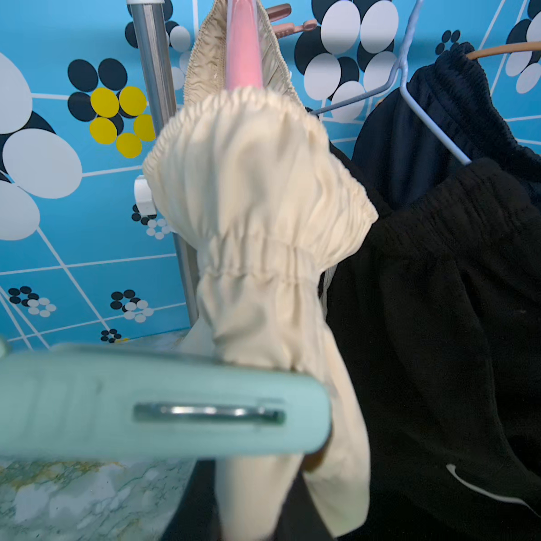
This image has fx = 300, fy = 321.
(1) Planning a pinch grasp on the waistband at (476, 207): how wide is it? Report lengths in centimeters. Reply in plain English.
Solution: It's about 4.3 cm across.
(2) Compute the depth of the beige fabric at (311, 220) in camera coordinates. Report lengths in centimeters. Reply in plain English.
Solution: Somewhere near 7.7 cm.
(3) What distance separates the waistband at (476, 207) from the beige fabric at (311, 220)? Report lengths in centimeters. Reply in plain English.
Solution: About 15.7 cm, straight-line.
